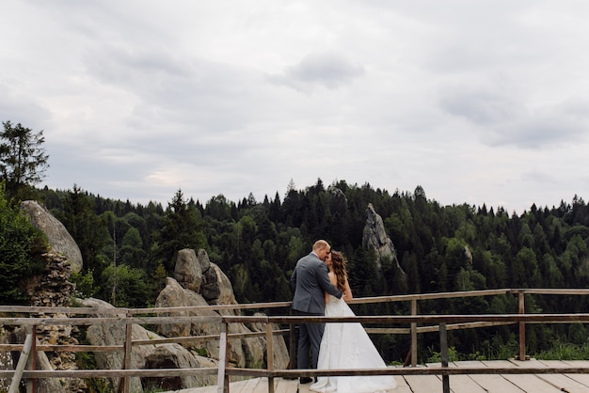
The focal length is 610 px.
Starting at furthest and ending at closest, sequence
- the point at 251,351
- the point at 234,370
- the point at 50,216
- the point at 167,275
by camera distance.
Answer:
the point at 167,275
the point at 251,351
the point at 50,216
the point at 234,370

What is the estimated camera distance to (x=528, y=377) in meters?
8.25

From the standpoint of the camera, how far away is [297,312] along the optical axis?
7.92 metres

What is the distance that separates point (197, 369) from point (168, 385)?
8.94 meters

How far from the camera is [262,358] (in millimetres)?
33750

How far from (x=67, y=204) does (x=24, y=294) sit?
40.1m

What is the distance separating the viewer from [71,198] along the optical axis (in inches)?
2259

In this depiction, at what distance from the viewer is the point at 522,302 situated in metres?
9.15

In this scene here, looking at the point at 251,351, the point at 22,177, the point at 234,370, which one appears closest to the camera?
the point at 234,370

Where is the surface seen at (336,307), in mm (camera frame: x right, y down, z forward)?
(544, 1450, 7965)

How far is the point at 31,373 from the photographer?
19.1 feet

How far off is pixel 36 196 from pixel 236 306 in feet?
119

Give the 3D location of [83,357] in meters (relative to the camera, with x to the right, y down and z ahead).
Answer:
(-6.44, 4.92, 18.67)

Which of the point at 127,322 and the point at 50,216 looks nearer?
the point at 127,322

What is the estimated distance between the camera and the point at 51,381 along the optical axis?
13773mm

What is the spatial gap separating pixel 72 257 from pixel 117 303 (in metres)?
16.2

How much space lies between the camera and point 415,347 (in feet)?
27.3

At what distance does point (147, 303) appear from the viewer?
45.4 metres

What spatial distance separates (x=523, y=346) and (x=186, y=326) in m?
20.4

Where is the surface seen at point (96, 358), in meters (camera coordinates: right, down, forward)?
(-6.14, 5.03, 18.98)

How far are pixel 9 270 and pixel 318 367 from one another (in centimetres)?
1428

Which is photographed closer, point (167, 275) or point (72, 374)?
point (72, 374)

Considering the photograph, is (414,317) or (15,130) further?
(15,130)
